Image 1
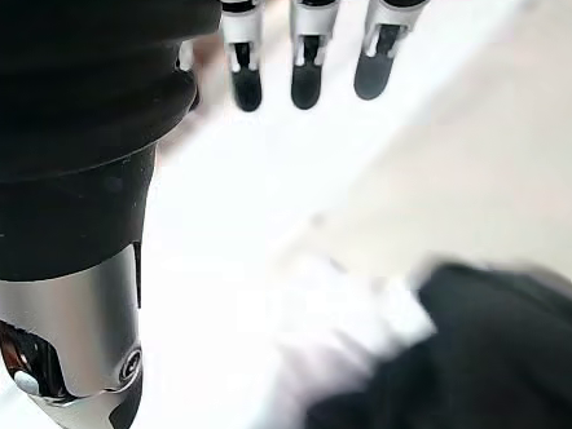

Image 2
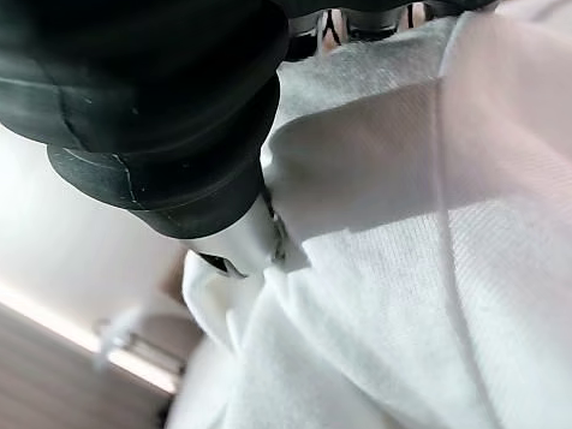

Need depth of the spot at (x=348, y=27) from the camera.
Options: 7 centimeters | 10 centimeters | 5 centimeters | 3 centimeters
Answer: 10 centimeters
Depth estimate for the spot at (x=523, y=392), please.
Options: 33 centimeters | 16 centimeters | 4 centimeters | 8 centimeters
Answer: 8 centimeters
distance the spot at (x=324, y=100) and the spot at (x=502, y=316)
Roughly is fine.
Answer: 6 centimeters
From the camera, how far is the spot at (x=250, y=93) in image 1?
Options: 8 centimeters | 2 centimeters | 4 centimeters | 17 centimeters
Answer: 17 centimeters
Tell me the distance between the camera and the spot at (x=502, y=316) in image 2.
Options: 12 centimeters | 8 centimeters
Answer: 8 centimeters
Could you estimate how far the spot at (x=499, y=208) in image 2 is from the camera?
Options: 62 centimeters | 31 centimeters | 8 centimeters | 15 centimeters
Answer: 8 centimeters
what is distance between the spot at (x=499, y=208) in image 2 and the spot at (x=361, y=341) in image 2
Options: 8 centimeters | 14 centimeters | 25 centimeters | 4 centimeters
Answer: 4 centimeters
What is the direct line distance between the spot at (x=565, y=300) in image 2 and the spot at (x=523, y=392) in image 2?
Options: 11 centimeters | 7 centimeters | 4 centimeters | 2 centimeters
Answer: 2 centimeters
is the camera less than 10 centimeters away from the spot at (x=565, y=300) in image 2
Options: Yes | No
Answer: Yes
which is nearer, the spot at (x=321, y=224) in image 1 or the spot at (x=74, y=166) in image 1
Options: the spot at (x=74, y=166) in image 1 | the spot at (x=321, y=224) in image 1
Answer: the spot at (x=74, y=166) in image 1
